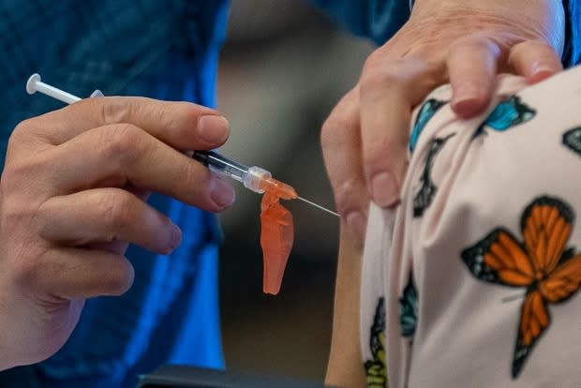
Euclidean distance the syringe near (206, 158) to the syringe barrel near (221, 164): 0.8 cm
Euclidean distance the point at (401, 317) to the point at (169, 242): 16.5 cm
Euclidean distance the point at (417, 196) to the point at (414, 82): 6.4 cm
the syringe near (206, 158) depth estimate: 52.9 cm
estimated depth of the syringe barrel near (221, 164): 52.7 cm
the point at (414, 82) observed depth: 45.3 cm
